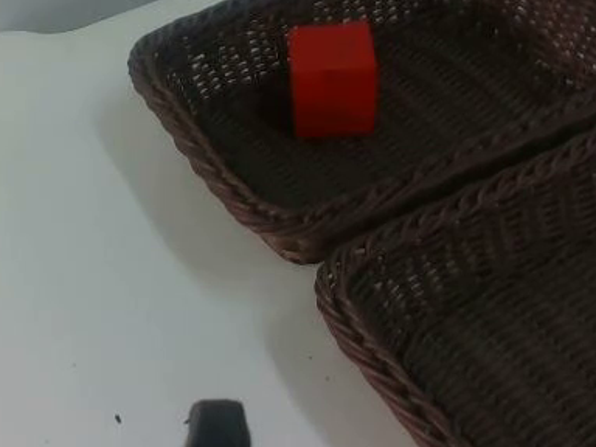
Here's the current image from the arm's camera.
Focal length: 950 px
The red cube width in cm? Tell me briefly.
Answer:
About 4.9 centimetres across.
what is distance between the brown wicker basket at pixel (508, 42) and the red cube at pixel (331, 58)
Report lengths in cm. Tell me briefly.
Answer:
Around 15.1 centimetres.
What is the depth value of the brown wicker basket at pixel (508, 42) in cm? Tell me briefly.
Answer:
Its depth is about 63.6 centimetres.
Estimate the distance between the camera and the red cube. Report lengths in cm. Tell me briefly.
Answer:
That's 56.2 centimetres.
